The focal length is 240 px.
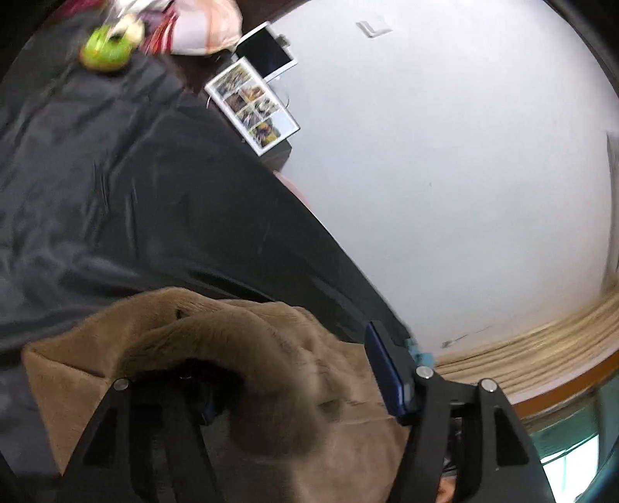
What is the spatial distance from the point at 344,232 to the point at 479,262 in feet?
2.202

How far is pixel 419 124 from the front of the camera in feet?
2.236

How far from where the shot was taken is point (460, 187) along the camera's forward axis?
2.502 feet

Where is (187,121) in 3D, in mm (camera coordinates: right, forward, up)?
(-123, 194, 148)

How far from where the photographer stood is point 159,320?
0.358ft

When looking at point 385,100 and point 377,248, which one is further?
point 377,248

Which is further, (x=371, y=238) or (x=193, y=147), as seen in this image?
(x=371, y=238)

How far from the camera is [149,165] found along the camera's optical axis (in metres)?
0.153

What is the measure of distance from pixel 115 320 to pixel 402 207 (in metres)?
0.969

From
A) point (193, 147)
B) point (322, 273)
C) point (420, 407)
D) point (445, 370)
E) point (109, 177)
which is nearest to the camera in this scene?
point (420, 407)

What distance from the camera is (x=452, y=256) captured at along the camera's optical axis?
3.077 feet

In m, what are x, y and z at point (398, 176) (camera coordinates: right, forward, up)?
(0.354, 0.821, 0.333)

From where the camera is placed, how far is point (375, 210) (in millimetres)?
931

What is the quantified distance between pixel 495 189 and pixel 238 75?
3.298ft

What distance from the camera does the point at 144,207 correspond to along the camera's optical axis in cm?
14.5

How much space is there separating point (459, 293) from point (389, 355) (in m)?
1.206

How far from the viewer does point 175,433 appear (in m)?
0.047

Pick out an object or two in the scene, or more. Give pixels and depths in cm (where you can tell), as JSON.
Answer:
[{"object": "black bed cover", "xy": [135, 194], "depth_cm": 14.0}, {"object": "brown fleece garment", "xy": [240, 348]}]
